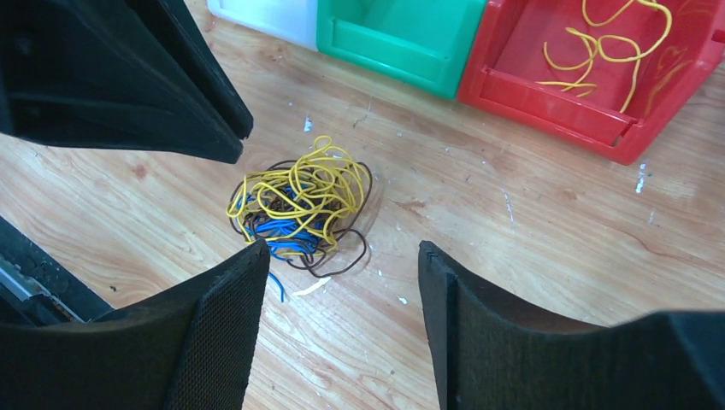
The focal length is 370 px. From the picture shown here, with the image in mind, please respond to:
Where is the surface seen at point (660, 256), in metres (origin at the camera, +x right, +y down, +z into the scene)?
(0.198, 0.035, 0.239)

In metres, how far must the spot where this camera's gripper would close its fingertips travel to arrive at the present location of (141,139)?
0.10

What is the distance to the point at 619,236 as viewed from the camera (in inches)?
9.71

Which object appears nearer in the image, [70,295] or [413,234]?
[413,234]

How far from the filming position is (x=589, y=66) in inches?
10.40

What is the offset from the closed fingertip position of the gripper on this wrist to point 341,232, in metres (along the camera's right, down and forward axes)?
(-0.008, 0.004, 0.143)

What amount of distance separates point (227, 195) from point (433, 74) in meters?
0.20

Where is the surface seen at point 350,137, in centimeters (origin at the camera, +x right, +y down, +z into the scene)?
(-0.8, -5.4, 30.8)

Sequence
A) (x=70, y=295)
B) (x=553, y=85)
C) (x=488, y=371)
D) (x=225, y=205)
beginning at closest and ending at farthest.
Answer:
(x=488, y=371)
(x=553, y=85)
(x=225, y=205)
(x=70, y=295)

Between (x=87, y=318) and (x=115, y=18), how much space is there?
1.094 ft

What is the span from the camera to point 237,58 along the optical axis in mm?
354

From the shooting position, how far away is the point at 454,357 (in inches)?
3.74

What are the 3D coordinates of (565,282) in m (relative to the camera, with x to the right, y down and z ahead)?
(0.140, 0.054, 0.248)

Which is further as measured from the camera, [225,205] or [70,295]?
[70,295]

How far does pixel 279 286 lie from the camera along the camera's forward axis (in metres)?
0.29

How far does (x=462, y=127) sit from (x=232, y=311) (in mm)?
236

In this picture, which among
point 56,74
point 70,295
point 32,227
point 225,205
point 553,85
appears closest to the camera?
point 56,74

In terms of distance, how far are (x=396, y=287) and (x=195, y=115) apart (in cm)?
18.7

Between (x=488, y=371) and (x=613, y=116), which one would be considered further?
(x=613, y=116)

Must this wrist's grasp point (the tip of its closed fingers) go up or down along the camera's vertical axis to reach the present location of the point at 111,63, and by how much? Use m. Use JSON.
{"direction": "up", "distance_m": 0.066}

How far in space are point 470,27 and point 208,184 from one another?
0.25 meters

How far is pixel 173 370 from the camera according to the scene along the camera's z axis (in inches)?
2.83

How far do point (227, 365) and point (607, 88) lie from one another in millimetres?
299

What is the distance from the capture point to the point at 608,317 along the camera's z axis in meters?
0.24

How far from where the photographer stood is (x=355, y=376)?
0.27 m

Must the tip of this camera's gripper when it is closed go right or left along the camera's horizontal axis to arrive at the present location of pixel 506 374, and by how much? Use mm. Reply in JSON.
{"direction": "right", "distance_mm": 31}

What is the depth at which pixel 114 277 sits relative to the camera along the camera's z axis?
0.33m
